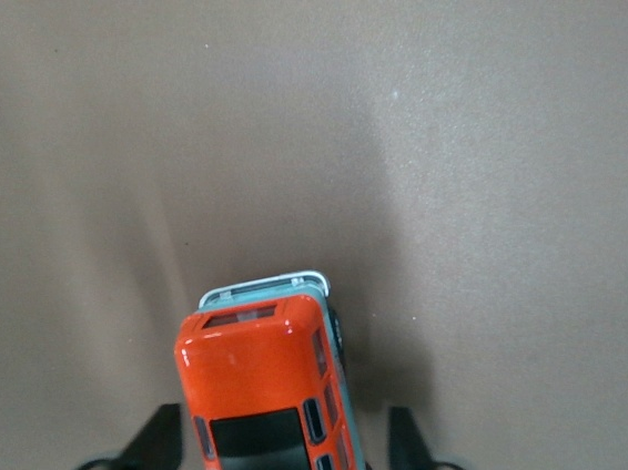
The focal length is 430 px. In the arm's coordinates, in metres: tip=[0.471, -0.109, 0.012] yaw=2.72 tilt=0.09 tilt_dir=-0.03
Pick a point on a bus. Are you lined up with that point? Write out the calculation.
Bus: pixel (260, 360)
Going straight down, the gripper lands at: (289, 423)
Gap right in the image ≈ -0.002 m
Gap up in the image ≈ 0.039 m
Image right, in the arm's axes = (cos(yaw), sin(yaw)) = (cos(2.72), sin(2.72)) = (-0.912, 0.409)
Image up, in the arm's axes = (-sin(yaw), cos(yaw)) = (-0.409, -0.912)
Move = gap right × image right + gap up × image up = -0.002 × (-0.912, 0.409) + 0.039 × (-0.409, -0.912) = (-0.014, -0.036) m
Goal = tip + move = (0.471, -0.109) + (-0.014, -0.036) = (0.457, -0.145) m
Length of the move = √((-0.014)² + (-0.036)²) = 0.039 m
Lined up (within 0.02 m)? 0.039 ≥ 0.02, so no
